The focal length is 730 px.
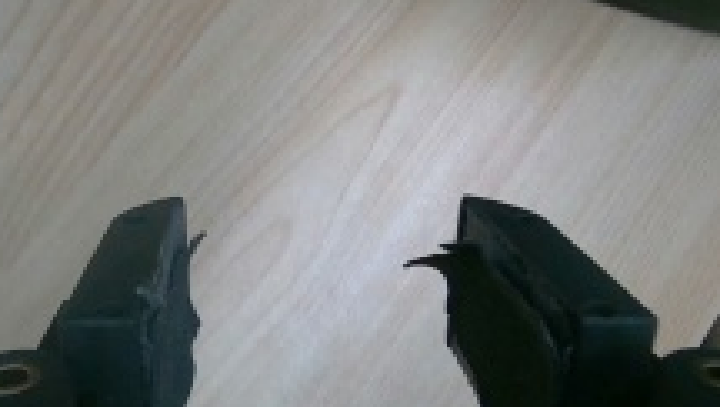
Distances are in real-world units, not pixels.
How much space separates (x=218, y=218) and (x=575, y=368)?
0.121 metres

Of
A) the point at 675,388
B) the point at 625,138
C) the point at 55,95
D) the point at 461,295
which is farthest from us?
the point at 625,138

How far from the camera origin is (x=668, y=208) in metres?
0.235

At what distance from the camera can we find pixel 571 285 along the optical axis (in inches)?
3.38

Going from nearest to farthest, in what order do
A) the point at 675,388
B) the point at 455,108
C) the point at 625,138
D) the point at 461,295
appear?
the point at 675,388, the point at 461,295, the point at 455,108, the point at 625,138

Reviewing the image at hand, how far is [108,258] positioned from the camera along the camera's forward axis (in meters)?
0.091

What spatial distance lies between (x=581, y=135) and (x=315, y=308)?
0.318 feet

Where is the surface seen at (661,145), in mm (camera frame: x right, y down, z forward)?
(91, -17, 236)

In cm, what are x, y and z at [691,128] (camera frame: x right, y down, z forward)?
(10.2, -2.3, 24.1)

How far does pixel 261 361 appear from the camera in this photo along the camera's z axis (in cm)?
18.4

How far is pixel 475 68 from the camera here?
0.215 m

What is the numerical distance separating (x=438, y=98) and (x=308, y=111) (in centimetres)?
3.9

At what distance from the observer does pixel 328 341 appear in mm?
191

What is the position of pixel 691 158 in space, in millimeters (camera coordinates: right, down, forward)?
(102, -13, 240)

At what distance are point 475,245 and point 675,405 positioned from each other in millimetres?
40

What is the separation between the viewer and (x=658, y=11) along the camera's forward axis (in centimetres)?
23.5

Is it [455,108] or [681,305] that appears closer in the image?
[455,108]

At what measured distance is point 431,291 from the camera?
7.99 inches

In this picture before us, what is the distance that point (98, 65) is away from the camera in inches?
6.97

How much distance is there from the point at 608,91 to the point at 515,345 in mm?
159

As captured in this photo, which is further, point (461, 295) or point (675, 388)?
point (461, 295)

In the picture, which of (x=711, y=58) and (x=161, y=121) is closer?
(x=161, y=121)
